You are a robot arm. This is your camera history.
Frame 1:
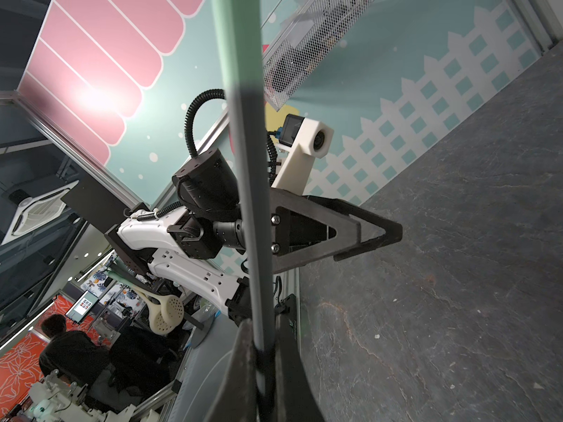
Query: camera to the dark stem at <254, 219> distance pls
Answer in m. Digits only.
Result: 0.055
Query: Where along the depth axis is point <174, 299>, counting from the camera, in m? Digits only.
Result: 0.855
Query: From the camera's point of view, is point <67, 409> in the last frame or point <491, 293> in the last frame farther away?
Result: point <67, 409> in the last frame
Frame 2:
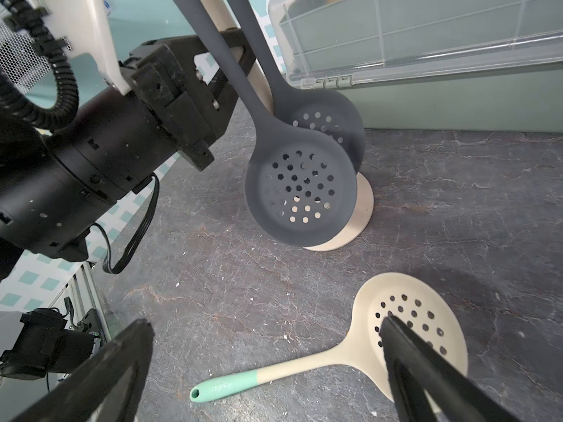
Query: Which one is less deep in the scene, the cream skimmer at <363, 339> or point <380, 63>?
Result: cream skimmer at <363, 339>
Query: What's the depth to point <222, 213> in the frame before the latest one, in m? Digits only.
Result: 0.285
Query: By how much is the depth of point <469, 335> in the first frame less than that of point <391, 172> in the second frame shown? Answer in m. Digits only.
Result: 0.060
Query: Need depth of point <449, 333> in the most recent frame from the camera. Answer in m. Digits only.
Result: 0.208
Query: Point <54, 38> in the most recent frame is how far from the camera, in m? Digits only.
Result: 0.111
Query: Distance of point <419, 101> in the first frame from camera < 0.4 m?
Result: no
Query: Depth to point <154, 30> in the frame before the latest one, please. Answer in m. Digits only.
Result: 0.582
